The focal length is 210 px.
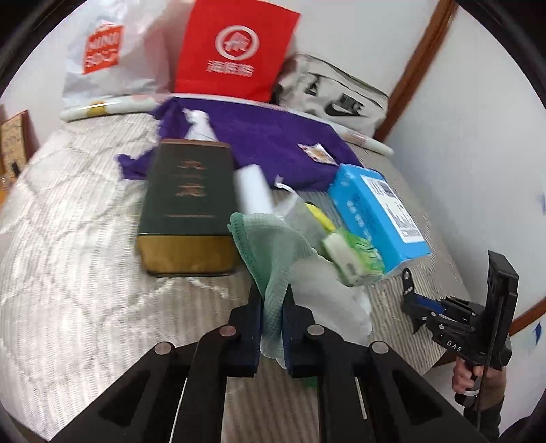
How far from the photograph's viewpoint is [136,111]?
0.288 meters

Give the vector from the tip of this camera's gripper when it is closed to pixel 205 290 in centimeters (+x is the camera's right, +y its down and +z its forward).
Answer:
(-5.4, 1.1, 3.8)

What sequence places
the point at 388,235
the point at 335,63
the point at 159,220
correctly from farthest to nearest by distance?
the point at 335,63, the point at 388,235, the point at 159,220

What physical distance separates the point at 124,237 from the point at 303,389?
8.40 inches

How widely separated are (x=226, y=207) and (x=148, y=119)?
31.2 cm

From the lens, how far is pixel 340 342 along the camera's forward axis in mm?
66

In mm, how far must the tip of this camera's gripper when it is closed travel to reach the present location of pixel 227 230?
47

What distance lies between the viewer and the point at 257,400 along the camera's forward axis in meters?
0.126

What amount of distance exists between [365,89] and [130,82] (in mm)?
579

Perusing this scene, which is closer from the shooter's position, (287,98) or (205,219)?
(205,219)

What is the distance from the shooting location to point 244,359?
6.3 cm

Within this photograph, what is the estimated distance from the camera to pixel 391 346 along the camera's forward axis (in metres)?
0.190

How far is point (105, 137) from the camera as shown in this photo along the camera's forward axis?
23.6cm

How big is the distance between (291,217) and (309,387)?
0.494 feet

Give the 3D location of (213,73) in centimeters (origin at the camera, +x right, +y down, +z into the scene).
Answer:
(-12.2, -35.2, 33.7)

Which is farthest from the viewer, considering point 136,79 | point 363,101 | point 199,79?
point 363,101

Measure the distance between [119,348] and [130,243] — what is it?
3.85 inches

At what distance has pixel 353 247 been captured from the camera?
0.169 m

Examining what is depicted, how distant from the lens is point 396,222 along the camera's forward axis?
22.1cm

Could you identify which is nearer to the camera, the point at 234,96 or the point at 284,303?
the point at 284,303

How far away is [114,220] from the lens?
0.172 metres

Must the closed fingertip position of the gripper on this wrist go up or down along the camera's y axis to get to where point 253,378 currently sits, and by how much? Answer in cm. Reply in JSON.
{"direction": "down", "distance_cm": 7.6}

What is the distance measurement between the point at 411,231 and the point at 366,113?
0.422 meters

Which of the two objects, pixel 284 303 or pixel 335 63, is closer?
pixel 284 303

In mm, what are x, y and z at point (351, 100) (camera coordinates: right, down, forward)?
(215, -357, 433)

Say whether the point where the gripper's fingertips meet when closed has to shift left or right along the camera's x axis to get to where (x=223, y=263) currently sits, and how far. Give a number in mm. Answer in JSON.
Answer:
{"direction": "left", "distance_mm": 37}

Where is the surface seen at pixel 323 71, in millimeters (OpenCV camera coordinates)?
(132, -407, 385)
